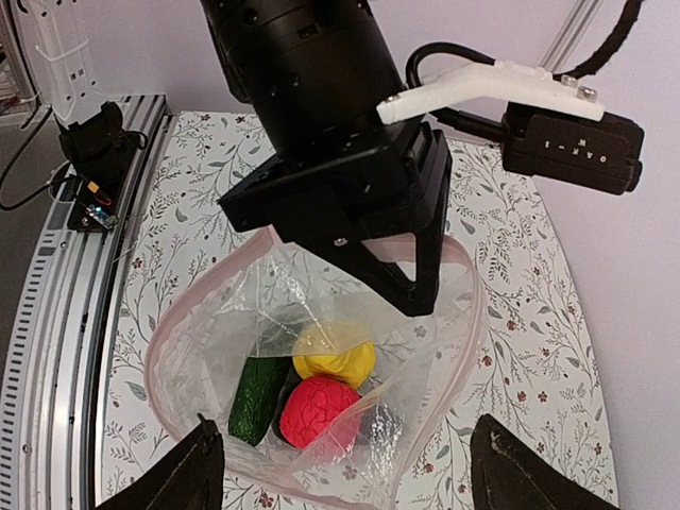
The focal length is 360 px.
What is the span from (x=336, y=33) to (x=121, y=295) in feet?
1.38

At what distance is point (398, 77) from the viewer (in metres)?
0.12

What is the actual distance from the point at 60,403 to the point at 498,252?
2.155 ft

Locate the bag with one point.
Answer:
(214, 320)

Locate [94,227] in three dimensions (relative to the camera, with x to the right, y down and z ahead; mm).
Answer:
(-342, -34, 419)

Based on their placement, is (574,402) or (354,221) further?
(574,402)

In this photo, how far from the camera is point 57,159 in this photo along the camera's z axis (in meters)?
0.47

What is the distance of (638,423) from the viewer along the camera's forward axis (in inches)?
15.10

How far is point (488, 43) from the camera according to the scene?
0.56 m

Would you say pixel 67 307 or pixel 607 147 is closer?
pixel 607 147

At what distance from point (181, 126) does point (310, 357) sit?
479 mm

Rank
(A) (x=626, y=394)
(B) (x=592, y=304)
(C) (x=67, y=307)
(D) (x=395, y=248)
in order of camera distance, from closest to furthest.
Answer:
(D) (x=395, y=248) < (C) (x=67, y=307) < (A) (x=626, y=394) < (B) (x=592, y=304)

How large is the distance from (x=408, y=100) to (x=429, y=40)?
57.6 centimetres

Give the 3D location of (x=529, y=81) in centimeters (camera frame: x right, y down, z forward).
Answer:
(6.0, -5.5, 9.6)

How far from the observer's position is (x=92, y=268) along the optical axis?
400 millimetres

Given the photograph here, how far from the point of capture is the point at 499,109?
0.69 meters

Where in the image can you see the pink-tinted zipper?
(475, 310)

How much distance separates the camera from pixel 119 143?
17.87 inches

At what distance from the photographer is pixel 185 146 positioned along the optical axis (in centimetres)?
53.8
